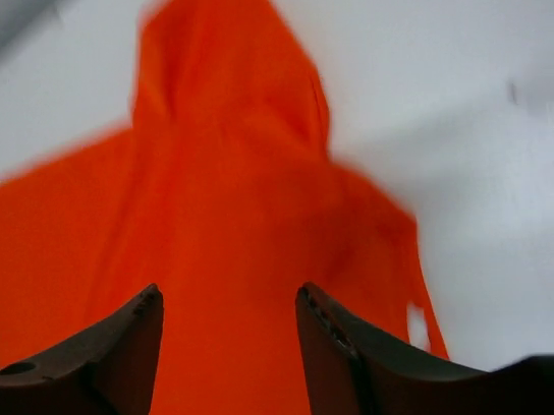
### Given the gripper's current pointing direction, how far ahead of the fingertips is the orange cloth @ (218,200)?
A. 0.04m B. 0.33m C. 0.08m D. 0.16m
D

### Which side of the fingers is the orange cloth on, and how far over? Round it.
0.01m left

